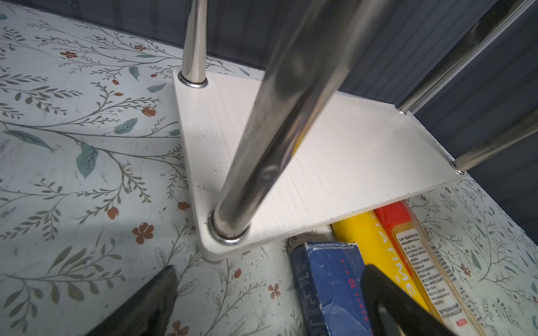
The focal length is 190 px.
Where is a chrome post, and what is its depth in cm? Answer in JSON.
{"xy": [309, 68], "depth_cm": 4.7}
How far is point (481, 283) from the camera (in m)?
0.300
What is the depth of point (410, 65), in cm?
61.6
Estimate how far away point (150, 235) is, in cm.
16.7
